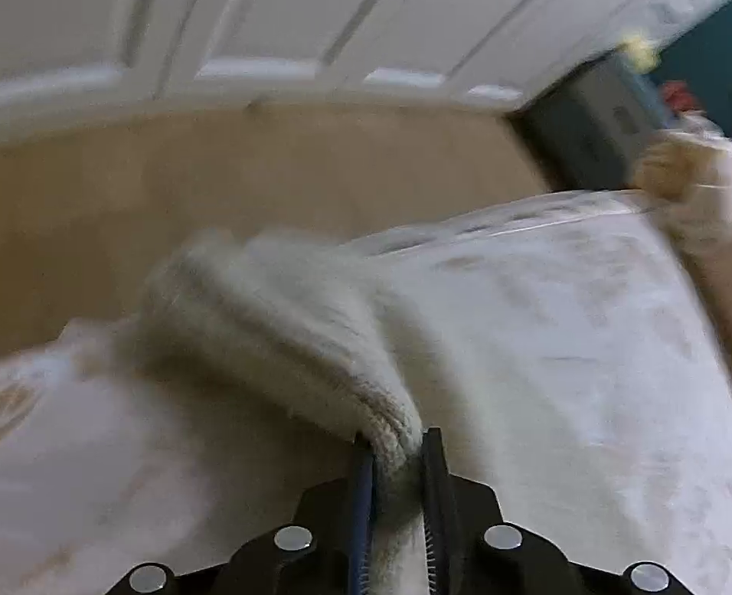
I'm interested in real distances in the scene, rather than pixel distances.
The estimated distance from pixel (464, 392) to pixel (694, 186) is 52.2 centimetres.
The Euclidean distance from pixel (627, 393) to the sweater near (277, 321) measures 24.6 centimetres.
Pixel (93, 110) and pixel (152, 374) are 75.7 centimetres apart.
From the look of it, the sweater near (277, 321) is 12.7 centimetres from the camera.
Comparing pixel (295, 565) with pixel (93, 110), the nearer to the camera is pixel (295, 565).
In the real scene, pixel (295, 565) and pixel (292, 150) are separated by 95.3 centimetres, point to point.
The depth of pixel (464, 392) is 17.4 centimetres.
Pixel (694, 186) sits 48.6 centimetres from the camera.
